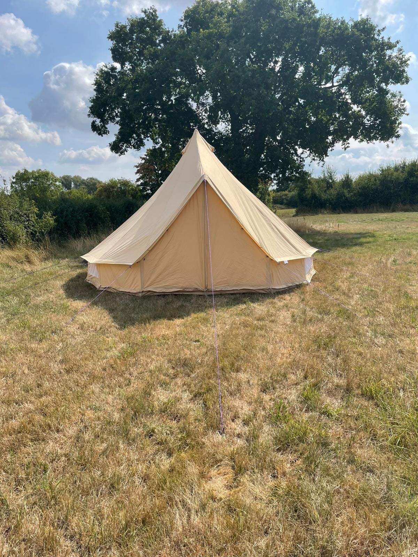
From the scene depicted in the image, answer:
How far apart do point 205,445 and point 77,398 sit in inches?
45.2

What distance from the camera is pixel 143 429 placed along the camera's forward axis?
6.75ft

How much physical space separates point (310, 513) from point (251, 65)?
12460 millimetres

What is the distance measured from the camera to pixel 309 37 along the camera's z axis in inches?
409

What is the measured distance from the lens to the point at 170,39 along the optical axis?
486 inches

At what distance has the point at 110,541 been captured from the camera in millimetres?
1362

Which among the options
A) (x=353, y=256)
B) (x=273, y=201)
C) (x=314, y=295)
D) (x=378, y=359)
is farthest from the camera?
(x=273, y=201)

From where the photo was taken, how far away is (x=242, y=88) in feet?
35.0

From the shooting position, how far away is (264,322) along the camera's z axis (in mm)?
3846

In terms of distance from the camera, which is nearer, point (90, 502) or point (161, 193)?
point (90, 502)

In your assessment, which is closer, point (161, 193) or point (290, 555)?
point (290, 555)

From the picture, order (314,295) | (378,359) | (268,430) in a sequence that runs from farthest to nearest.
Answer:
(314,295) > (378,359) > (268,430)

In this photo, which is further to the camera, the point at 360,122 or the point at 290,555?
the point at 360,122

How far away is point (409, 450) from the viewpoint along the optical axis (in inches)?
70.9

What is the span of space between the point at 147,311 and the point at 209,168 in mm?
2787

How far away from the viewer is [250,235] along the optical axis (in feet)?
15.8

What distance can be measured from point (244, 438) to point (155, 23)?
1559cm

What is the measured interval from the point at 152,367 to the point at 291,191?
31105 mm

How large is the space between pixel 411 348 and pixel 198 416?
2282 millimetres

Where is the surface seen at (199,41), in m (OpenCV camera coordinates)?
(-0.35, -8.62, 10.84)

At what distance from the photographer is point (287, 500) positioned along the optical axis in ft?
5.03

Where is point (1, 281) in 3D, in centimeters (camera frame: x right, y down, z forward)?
(-417, 5, 600)

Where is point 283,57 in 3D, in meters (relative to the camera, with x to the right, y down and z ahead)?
(2.72, -8.11, 10.95)
